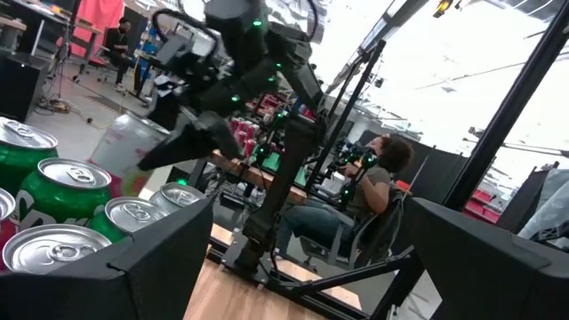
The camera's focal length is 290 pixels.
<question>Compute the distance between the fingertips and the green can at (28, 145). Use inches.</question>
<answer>11.1 in</answer>
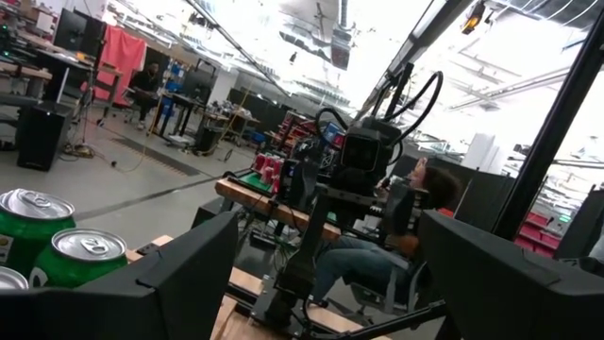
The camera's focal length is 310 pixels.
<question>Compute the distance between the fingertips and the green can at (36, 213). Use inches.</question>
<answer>11.3 in</answer>
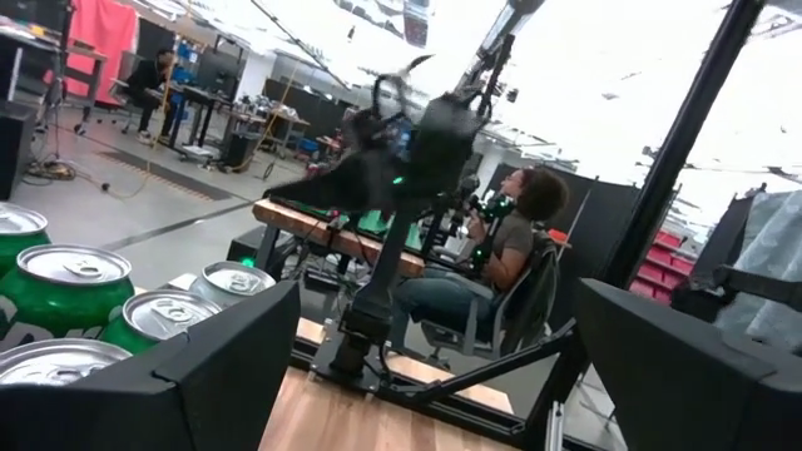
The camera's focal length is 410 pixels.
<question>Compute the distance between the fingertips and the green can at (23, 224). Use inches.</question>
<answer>11.7 in</answer>
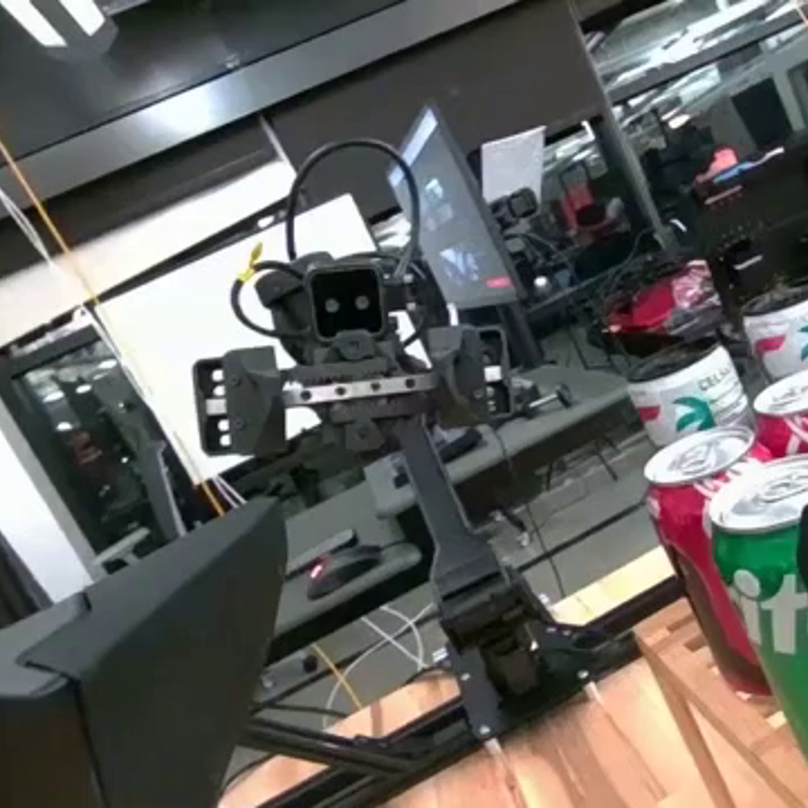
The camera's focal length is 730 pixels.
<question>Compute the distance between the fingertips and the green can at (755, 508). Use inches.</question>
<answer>7.5 in</answer>
